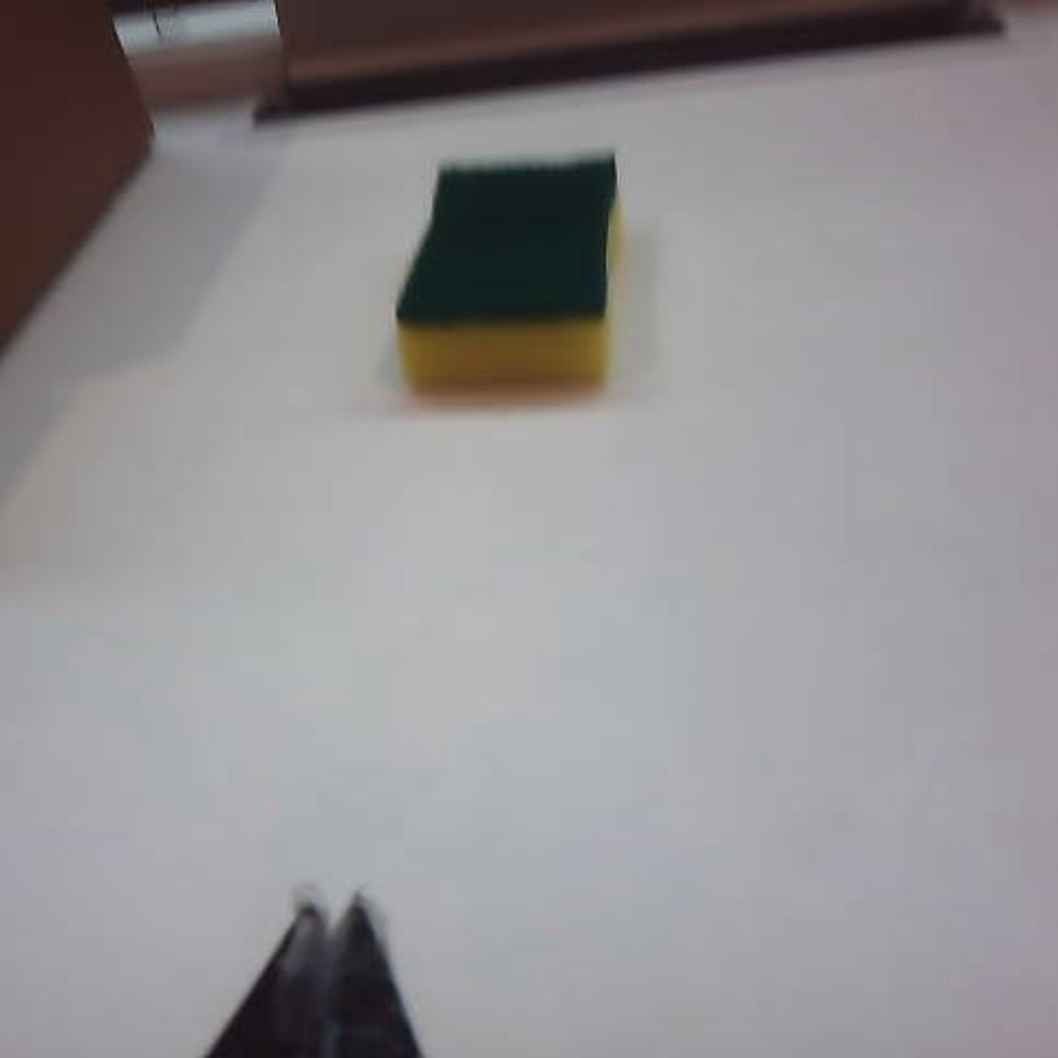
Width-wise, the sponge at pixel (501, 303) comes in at seven centimetres.
